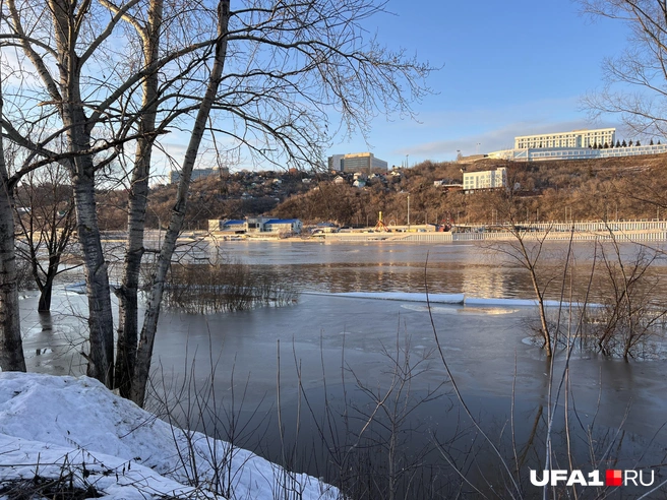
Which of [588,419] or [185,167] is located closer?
[185,167]

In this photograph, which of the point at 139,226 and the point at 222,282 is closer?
the point at 139,226

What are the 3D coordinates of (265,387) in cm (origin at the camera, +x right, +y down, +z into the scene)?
(-109, 223, 712)

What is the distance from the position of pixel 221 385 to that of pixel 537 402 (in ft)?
15.7

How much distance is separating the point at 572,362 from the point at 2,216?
8.84 meters

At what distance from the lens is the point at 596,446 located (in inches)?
192

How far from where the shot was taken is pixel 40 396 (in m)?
3.08

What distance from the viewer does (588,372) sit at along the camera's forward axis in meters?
7.61

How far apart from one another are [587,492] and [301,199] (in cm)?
442

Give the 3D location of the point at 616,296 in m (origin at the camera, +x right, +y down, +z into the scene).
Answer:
(5.37, 0.88, 8.35)

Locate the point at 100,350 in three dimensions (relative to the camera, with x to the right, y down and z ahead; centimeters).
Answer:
(-258, 111, 487)

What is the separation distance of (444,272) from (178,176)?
2375 cm

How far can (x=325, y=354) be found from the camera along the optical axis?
9.07 m

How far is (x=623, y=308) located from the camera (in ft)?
28.6

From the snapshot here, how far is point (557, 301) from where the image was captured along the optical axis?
47.4 ft

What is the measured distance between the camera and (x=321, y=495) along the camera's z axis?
2.73 meters

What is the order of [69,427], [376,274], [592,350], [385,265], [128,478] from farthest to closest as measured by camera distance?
[385,265] → [376,274] → [592,350] → [69,427] → [128,478]

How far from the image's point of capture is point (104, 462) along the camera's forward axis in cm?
225

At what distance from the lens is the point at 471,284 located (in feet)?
70.2

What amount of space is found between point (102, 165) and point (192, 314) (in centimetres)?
1042

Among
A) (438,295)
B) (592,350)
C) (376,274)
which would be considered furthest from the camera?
(376,274)

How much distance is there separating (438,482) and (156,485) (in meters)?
3.02

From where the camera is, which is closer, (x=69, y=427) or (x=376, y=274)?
(x=69, y=427)
